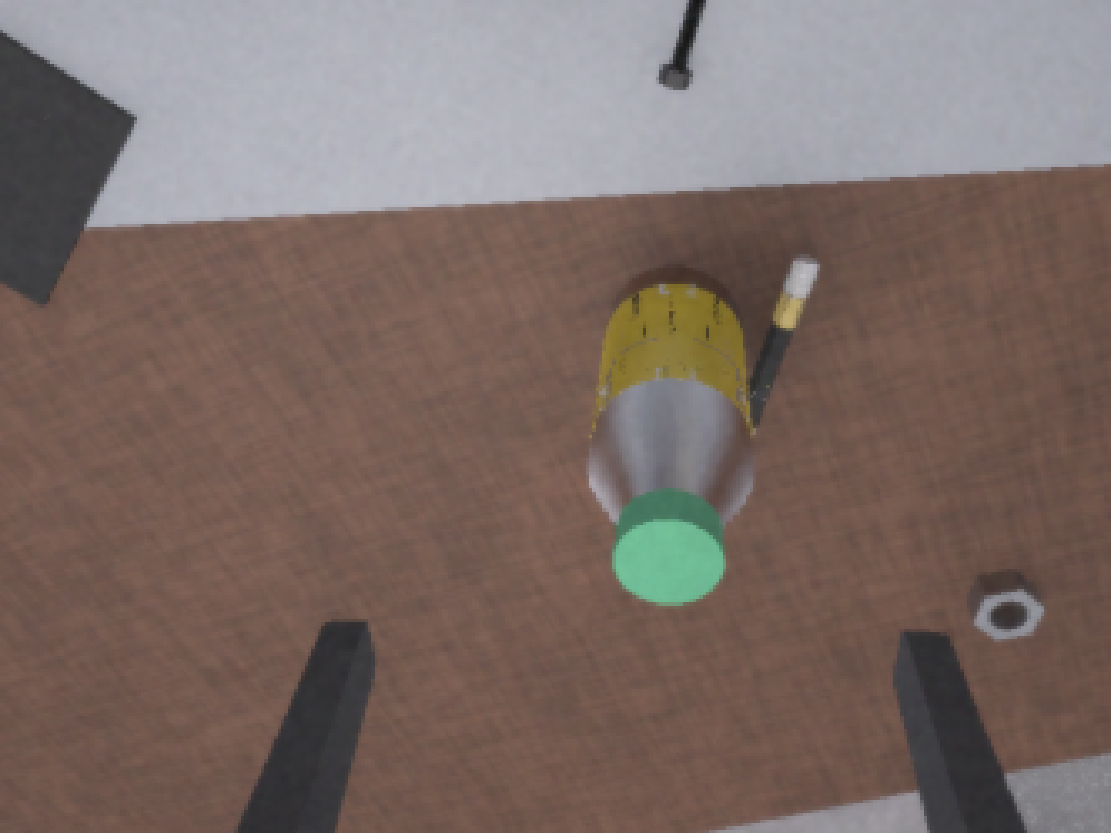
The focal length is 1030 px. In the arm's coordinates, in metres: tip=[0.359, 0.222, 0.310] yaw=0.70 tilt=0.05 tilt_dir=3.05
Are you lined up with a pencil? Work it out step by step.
Pencil: at (781, 336)
Going straight down, the gripper lands at: (667, 83)
Gap right in the picture ≈ 0.045 m
Gap up in the picture ≈ -0.091 m
Picture right, in the arm's axes = (cos(yaw), sin(yaw)) = (cos(0.70), sin(0.70)) = (0.765, 0.644)
Picture up, in the arm's axes = (-sin(yaw), cos(yaw)) = (-0.644, 0.765)
Move = gap right × picture right + gap up × picture up = 0.045 × (0.765, 0.644) + (-0.091) × (-0.644, 0.765) = (0.093, -0.041) m
New position = tip + move = (0.359, 0.222) + (0.093, -0.041) = (0.452, 0.181) m
Distance to move = √(0.093² + (-0.041)²) = 0.102 m
Lined up (within 0.02 m)? 0.102 ≥ 0.02, so no
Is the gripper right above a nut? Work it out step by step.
Nut: at (998, 613)
Going straight down, the gripper lands at: (667, 83)
Gap right in the picture ≈ 0.149 m
Gap up in the picture ≈ -0.229 m
Picture right, in the arm's axes = (cos(yaw), sin(yaw)) = (cos(0.70), sin(0.70)) = (0.765, 0.644)
Picture up, in the arm's axes = (-sin(yaw), cos(yaw)) = (-0.644, 0.765)
Move = gap right × picture right + gap up × picture up = 0.149 × (0.765, 0.644) + (-0.229) × (-0.644, 0.765) = (0.261, -0.079) m
New position = tip + move = (0.359, 0.222) + (0.261, -0.079) = (0.620, 0.143) m
Distance to move = √(0.261² + (-0.079)²) = 0.273 m
Lined up (within 0.02 m)? 0.273 ≥ 0.02, so no
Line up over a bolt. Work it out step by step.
Bolt: at (694, 8)
Going straight down, the gripper lands at: (667, 83)
Gap right in the picture ≈ 0.008 m
Gap up in the picture ≈ 0.026 m
Picture right, in the arm's axes = (cos(yaw), sin(yaw)) = (cos(0.70), sin(0.70)) = (0.765, 0.644)
Picture up, in the arm's axes = (-sin(yaw), cos(yaw)) = (-0.644, 0.765)
Move = gap right × picture right + gap up × picture up = 0.008 × (0.765, 0.644) + 0.026 × (-0.644, 0.765) = (-0.011, 0.025) m
New position = tip + move = (0.359, 0.222) + (-0.011, 0.025) = (0.348, 0.247) m
Distance to move = √((-0.011)² + 0.025²) = 0.027 m
Lined up before moving (within 0.02 m)? 0.027 ≥ 0.02, so no
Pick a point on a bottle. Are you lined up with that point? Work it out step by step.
Bottle: at (670, 433)
Going straight down, the gripper lands at: (667, 83)
Gap right in the picture ≈ 0.004 m
Gap up in the picture ≈ -0.073 m
Picture right, in the arm's axes = (cos(yaw), sin(yaw)) = (cos(0.70), sin(0.70)) = (0.765, 0.644)
Picture up, in the arm's axes = (-sin(yaw), cos(yaw)) = (-0.644, 0.765)
Move = gap right × picture right + gap up × picture up = 0.004 × (0.765, 0.644) + (-0.073) × (-0.644, 0.765) = (0.050, -0.053) m
New position = tip + move = (0.359, 0.222) + (0.050, -0.053) = (0.409, 0.169) m
Distance to move = √(0.050² + (-0.053)²) = 0.073 m
Lined up (within 0.02 m)? 0.073 ≥ 0.02, so no
